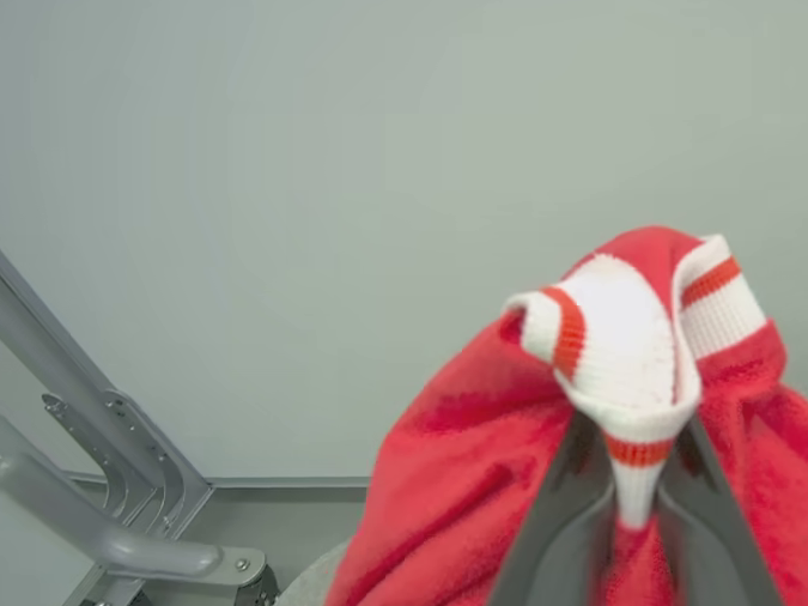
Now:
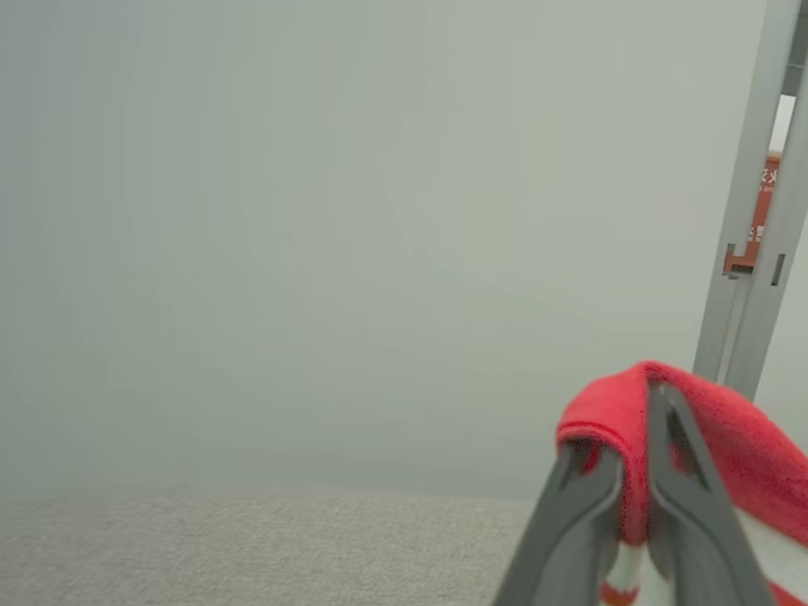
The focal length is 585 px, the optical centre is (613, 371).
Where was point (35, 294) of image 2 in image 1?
[265, 279]
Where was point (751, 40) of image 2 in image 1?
out of view
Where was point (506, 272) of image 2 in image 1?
[790, 156]
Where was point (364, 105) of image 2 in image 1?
out of view
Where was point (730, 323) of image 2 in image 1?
out of view
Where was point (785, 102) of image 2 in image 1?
out of view
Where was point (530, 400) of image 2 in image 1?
out of view
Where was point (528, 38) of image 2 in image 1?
out of view
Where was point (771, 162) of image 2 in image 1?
out of view
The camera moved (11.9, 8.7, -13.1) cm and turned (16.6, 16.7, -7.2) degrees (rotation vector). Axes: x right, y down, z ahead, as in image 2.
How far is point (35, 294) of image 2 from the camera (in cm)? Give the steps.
In image 1: (265, 279)
Lens distortion: too large to triangulate
Depth ≈ 57.9 cm
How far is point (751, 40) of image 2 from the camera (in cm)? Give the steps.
In image 1: out of view, so can't triangulate
Depth ≈ 53.9 cm
